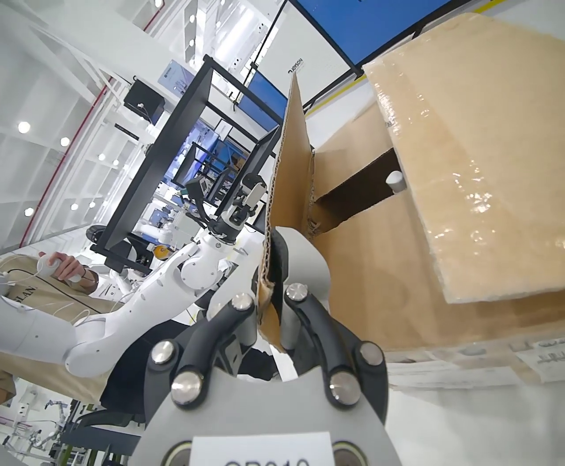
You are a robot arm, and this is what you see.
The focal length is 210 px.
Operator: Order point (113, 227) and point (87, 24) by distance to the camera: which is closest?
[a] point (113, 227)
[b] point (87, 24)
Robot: a
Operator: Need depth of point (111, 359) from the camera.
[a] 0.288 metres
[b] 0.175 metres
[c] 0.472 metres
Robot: c
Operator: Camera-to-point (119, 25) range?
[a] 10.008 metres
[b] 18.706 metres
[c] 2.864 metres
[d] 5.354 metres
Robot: c
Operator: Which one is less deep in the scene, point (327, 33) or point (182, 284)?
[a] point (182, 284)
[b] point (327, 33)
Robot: a
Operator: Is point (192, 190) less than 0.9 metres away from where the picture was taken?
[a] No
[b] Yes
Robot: b
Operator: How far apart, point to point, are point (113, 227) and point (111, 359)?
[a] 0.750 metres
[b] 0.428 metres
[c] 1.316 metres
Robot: b
